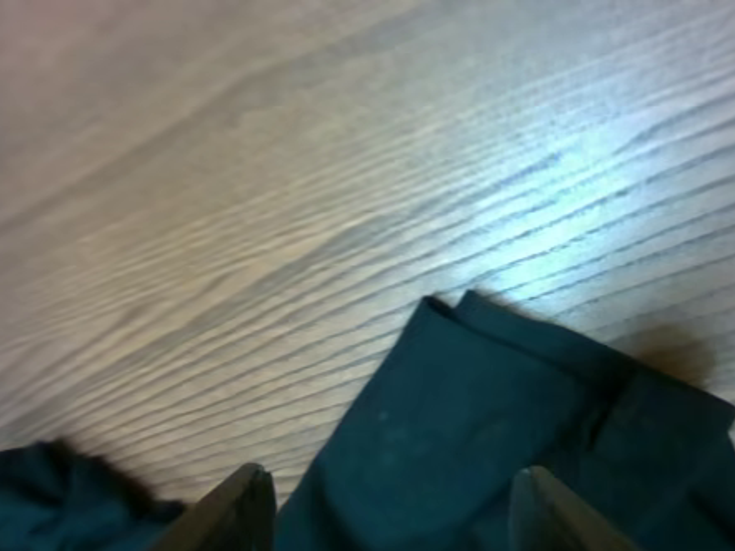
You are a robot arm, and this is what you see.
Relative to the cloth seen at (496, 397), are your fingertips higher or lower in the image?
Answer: lower
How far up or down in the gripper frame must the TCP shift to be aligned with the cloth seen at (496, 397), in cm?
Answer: down 7.4
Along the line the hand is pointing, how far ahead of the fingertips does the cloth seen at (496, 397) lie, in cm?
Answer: 13.6
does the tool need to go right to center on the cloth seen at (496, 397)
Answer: yes
